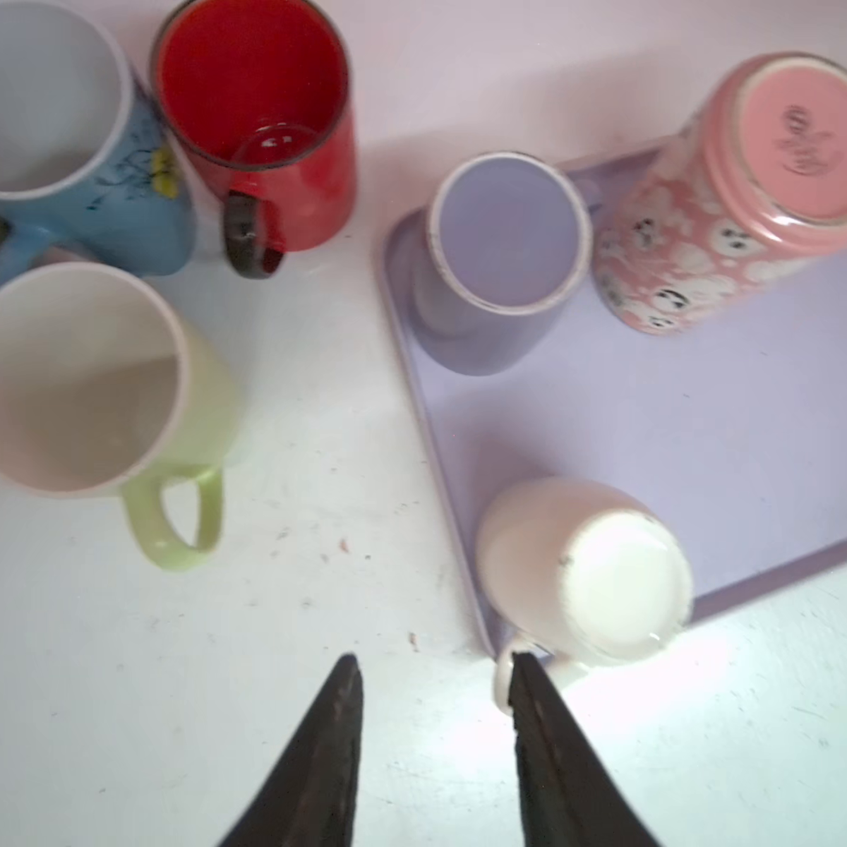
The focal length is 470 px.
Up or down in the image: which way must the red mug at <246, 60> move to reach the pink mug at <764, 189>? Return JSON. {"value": "down"}
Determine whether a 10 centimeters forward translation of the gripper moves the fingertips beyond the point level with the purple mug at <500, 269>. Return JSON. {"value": false}
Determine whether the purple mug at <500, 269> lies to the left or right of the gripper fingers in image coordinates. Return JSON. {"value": "right"}
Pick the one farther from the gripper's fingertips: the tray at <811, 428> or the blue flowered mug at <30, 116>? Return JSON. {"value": "tray"}
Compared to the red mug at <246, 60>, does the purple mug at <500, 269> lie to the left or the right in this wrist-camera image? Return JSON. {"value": "right"}
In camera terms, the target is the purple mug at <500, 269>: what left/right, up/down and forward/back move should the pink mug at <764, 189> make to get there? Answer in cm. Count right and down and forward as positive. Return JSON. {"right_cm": -10.4, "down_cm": 2.5, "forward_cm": 2.0}
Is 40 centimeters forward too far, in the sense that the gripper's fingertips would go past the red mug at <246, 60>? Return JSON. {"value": true}
